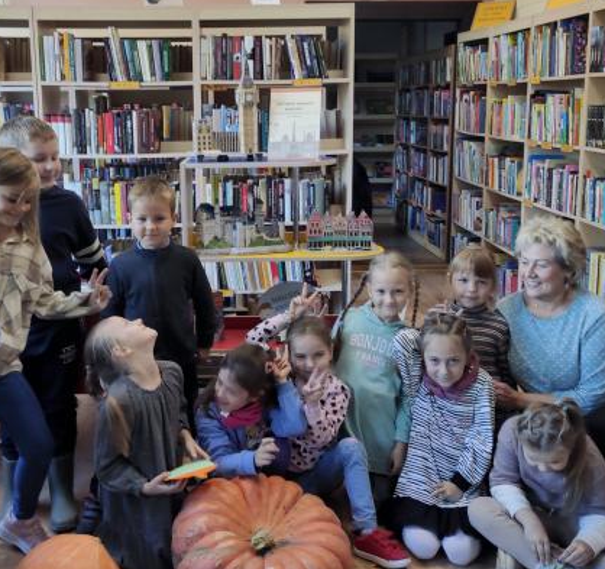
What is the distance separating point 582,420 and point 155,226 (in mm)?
1489

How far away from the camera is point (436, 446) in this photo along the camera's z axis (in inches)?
103

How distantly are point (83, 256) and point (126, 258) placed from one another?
157mm

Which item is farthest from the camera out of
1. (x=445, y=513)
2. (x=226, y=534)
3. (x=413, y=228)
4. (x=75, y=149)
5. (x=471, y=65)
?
(x=413, y=228)

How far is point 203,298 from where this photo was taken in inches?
108

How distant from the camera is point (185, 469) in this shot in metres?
2.13

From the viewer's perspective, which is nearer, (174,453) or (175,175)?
(174,453)

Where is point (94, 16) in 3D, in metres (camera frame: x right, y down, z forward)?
(-1.22, -1.58, 4.41)

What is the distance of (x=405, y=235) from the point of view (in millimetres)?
9205

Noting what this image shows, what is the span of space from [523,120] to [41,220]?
4084 mm

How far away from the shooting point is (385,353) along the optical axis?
2.75 m

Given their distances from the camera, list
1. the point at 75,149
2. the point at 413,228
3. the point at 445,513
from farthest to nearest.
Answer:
the point at 413,228, the point at 75,149, the point at 445,513

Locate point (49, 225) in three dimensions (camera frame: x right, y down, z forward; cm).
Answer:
(-85, -20, 254)

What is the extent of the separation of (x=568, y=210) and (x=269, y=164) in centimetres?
228

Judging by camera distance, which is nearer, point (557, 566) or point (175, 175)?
point (557, 566)

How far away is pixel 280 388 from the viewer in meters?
2.52

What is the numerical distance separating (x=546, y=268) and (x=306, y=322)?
0.85 m

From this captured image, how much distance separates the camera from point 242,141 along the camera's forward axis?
3607mm

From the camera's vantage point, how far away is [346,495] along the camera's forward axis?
2883 mm

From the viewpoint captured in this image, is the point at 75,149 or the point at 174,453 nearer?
the point at 174,453

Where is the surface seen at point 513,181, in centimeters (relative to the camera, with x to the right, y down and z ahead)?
(160, -78, 588)

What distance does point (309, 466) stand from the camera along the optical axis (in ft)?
8.61

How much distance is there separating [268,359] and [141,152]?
99.7 inches
